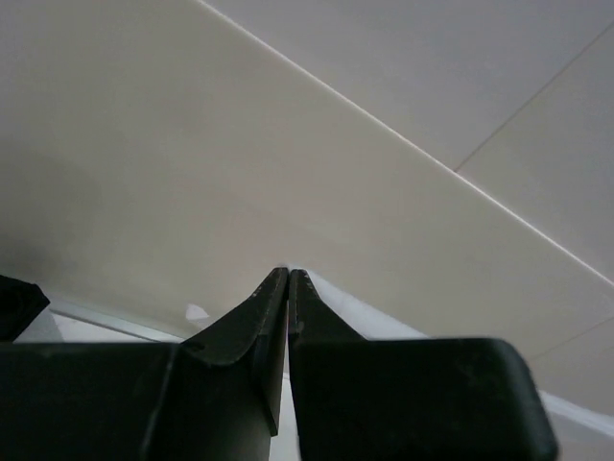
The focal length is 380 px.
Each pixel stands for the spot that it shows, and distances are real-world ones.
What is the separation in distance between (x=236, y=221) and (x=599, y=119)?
0.500 meters

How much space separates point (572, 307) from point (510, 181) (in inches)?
14.29

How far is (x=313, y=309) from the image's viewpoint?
9.7cm

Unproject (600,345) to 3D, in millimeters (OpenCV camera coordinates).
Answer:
(608, 221, 749)

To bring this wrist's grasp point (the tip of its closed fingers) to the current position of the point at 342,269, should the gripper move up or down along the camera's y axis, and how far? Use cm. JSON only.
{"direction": "down", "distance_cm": 3.9}

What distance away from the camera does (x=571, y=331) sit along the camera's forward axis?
774mm

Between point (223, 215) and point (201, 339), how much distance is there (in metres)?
0.474

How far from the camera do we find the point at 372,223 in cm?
56.1

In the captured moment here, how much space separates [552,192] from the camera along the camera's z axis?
0.549 m

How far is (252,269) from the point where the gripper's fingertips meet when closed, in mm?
476

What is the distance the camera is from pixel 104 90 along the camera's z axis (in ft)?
1.378

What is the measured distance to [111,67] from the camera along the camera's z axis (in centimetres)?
40.6

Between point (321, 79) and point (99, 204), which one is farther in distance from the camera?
point (99, 204)

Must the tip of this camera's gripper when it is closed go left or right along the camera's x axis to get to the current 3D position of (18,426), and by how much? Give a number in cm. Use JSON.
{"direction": "left", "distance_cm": 1.7}

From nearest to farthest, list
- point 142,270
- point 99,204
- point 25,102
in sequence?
point 25,102, point 99,204, point 142,270

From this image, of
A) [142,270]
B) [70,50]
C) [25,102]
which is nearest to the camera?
[70,50]

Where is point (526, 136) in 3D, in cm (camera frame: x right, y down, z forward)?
(30.0, -13.1, 49.0)

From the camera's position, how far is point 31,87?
0.415 meters

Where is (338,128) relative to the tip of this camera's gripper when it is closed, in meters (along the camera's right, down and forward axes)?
(0.052, -0.150, 0.313)

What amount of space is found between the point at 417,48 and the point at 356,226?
249 mm

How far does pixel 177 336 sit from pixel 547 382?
2.604 ft

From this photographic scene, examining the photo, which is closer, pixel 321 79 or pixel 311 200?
pixel 321 79

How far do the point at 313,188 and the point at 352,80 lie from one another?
0.149 meters

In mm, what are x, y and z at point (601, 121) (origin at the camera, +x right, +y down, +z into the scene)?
(389, -147, 478)

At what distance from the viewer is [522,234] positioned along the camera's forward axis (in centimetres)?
59.2

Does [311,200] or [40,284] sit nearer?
[311,200]

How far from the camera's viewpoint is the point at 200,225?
55.2 cm
